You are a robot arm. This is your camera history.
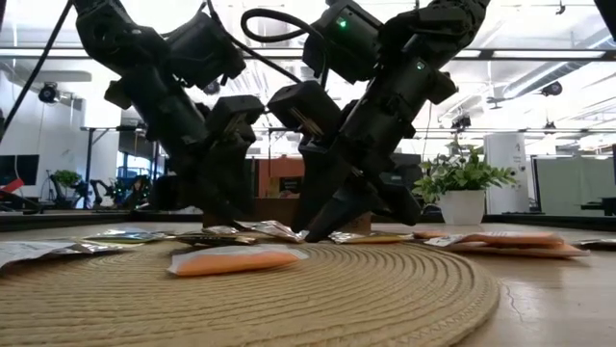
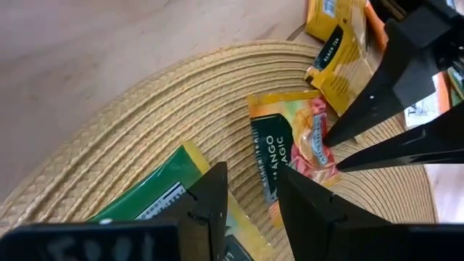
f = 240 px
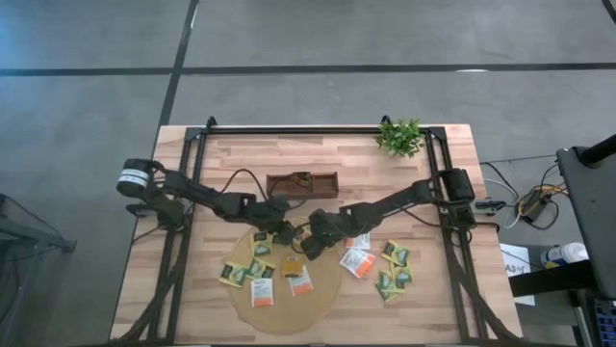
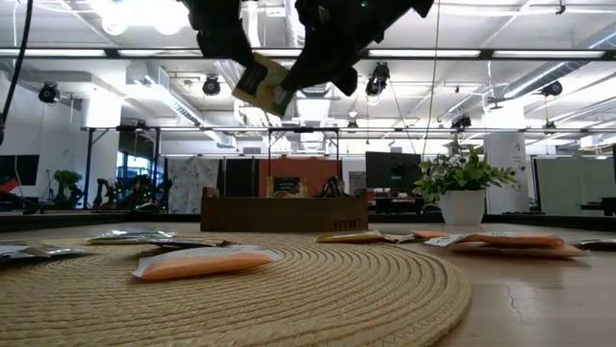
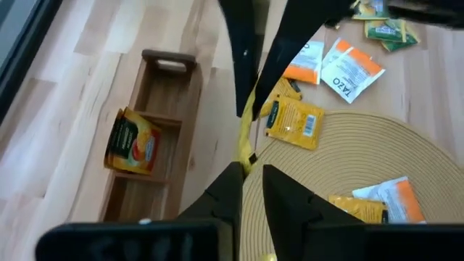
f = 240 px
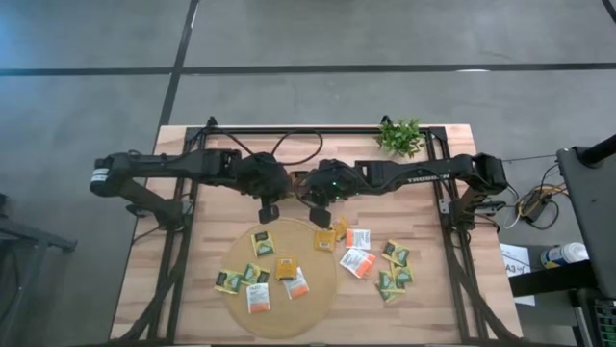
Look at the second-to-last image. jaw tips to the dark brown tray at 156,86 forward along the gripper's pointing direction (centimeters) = 25.3
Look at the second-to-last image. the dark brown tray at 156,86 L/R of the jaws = left
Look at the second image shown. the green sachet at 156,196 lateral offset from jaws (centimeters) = left 4.2
